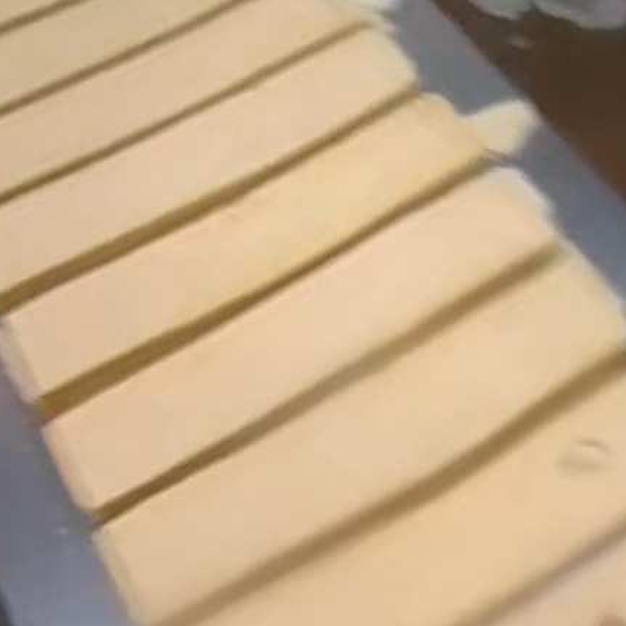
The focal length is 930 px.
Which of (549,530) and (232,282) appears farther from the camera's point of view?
(232,282)

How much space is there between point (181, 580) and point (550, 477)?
23.9 centimetres

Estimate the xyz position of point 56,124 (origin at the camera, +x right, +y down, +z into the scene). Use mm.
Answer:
(-208, -150, 759)

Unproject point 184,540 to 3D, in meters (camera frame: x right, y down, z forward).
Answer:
(-0.081, 0.143, 0.569)

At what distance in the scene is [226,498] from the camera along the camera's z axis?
580 mm

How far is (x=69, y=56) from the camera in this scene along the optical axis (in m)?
0.785

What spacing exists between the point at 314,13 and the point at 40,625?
21.15 inches

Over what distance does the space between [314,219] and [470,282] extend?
0.125 meters

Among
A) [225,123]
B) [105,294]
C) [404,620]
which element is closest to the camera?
[404,620]

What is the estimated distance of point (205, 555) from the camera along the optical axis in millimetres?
568

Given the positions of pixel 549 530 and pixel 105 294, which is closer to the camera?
pixel 549 530

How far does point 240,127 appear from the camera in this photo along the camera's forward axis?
75.6 centimetres

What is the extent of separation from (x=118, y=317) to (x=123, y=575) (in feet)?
0.594

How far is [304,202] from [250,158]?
8.2cm

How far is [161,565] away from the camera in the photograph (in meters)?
0.563

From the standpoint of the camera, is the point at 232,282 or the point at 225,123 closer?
the point at 232,282

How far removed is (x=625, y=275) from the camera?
0.705 metres

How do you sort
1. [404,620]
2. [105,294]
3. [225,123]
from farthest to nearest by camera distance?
[225,123] → [105,294] → [404,620]

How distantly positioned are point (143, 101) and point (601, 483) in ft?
1.495

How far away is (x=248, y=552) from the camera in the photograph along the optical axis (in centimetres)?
57.1

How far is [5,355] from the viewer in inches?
25.31

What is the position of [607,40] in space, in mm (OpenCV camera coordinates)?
(636, -583, 2130)

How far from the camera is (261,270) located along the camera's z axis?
0.670 meters
